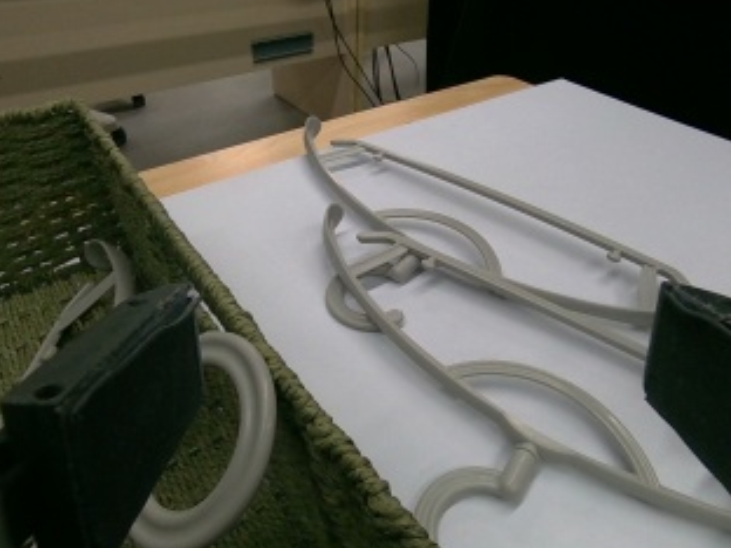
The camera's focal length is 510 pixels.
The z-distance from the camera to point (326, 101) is 75.0 inches.
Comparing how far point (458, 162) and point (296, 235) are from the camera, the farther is point (458, 162).
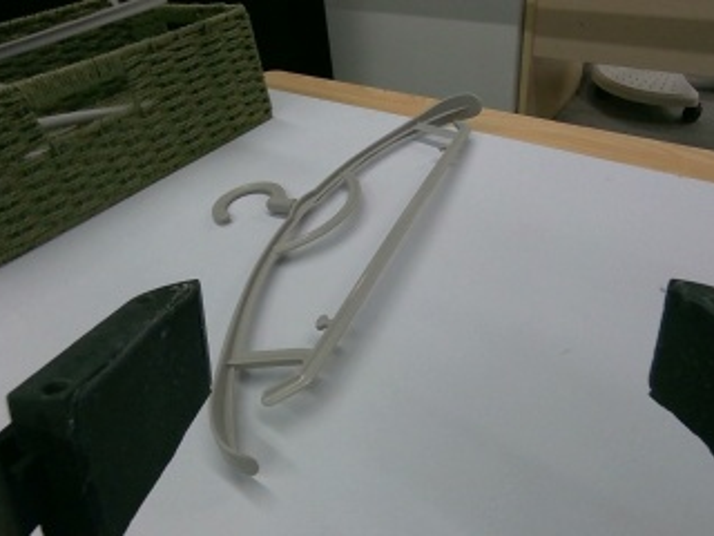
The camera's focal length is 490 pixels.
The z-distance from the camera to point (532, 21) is 53.0 inches.
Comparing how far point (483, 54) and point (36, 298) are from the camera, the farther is point (483, 54).
